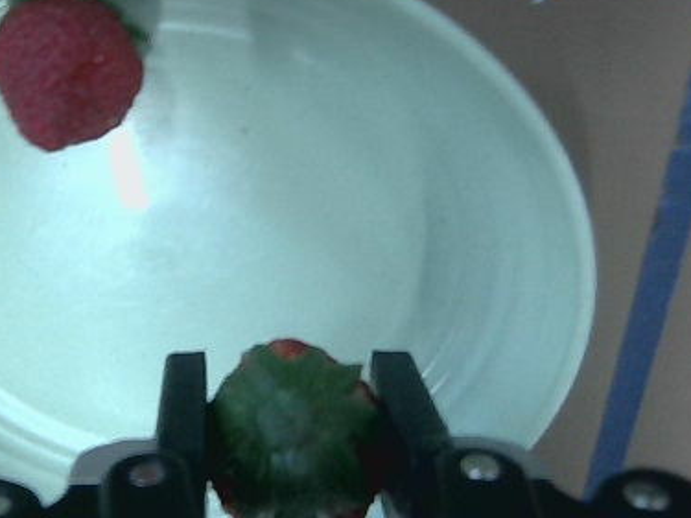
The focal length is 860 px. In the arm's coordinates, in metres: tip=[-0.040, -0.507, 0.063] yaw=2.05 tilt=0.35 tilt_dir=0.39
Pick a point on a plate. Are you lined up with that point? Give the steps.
Plate: pixel (328, 174)
Going straight down, the gripper lands at: (292, 400)
Offset right in the picture ~ 0.009 m
Offset up in the picture ~ 0.013 m
Picture right, in the arm's axes = (cos(yaw), sin(yaw)) = (cos(2.05), sin(2.05)) = (-0.461, 0.887)
Picture up, in the arm's axes = (-sin(yaw), cos(yaw)) = (-0.887, -0.461)
Move = offset right * picture right + offset up * picture up = 0.009 * (-0.461, 0.887) + 0.013 * (-0.887, -0.461) = (-0.016, 0.002) m
Goal = tip + move = (-0.040, -0.507) + (-0.016, 0.002) = (-0.056, -0.505) m
Length of the move = sqrt((-0.016)**2 + 0.002**2) = 0.016 m
Lined up (within 0.02 m)? 0.016 < 0.02, so yes
